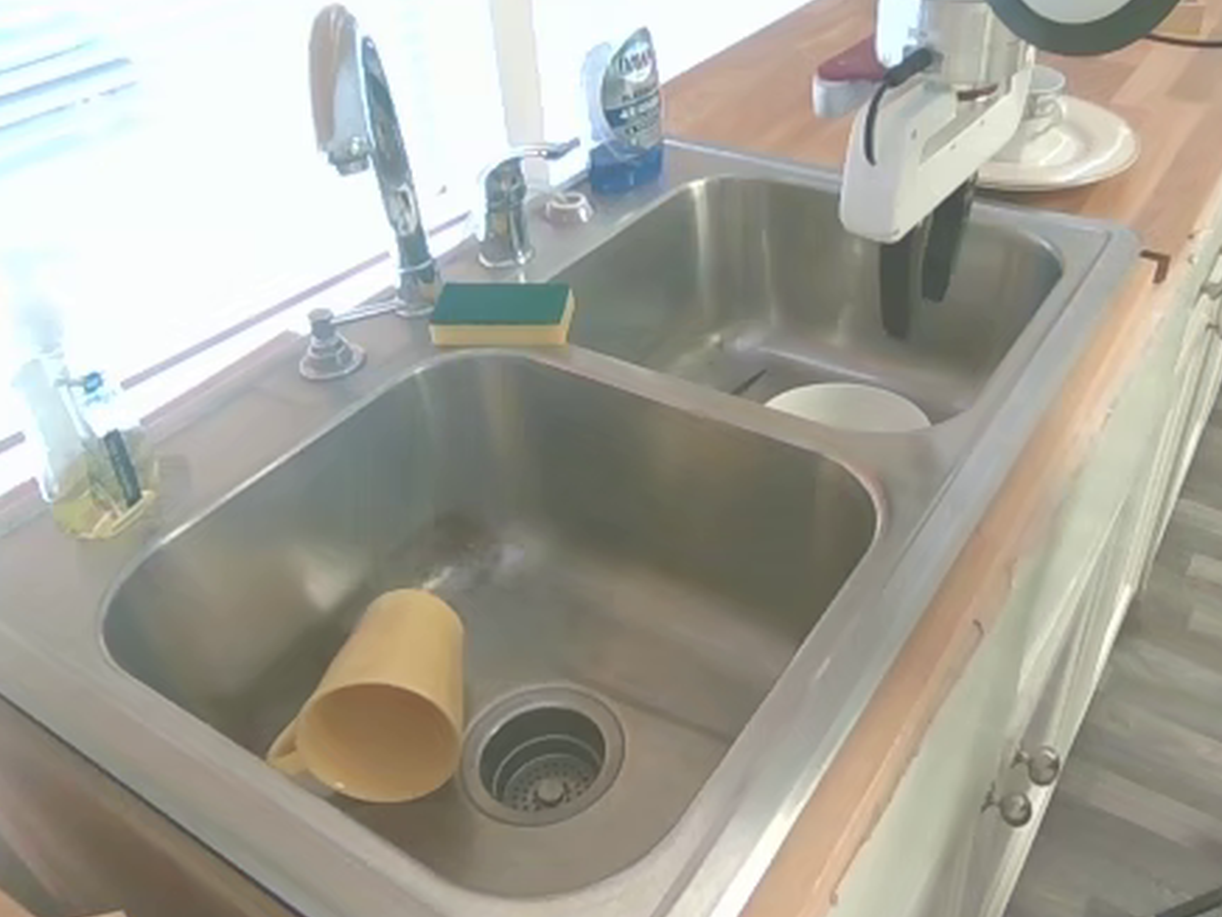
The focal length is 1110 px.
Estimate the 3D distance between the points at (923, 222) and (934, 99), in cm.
8.9
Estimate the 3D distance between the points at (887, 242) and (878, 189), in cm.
7.8
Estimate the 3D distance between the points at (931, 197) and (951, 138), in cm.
3.7
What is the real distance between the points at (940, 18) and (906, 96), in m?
0.046
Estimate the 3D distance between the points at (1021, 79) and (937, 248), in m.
0.122
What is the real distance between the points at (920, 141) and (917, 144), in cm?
1.0
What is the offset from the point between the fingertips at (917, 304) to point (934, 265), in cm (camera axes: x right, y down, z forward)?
1.4, -2.8, 1.2
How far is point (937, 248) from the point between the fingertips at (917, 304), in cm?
4.2
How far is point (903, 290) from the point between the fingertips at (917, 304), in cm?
5.5
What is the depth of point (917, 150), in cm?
62.0
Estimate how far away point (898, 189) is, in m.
0.613
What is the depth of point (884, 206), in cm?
61.7
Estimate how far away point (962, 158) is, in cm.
68.5
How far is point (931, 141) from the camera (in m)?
0.640
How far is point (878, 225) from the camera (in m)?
0.624
